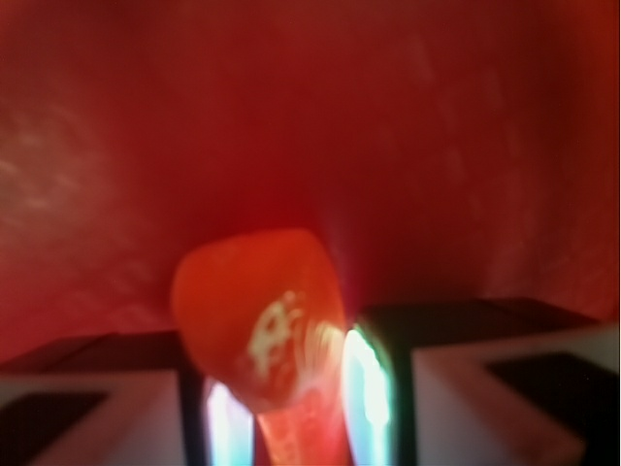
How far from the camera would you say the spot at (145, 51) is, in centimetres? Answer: around 5.2 centimetres
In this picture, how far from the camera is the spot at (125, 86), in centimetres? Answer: around 5.4 centimetres
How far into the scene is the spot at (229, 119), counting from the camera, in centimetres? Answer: around 5.8 centimetres
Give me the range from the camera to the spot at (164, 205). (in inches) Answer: around 2.5 inches
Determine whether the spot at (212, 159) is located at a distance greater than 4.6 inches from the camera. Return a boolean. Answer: false
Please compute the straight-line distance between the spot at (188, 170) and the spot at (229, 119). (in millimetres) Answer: around 13 millimetres
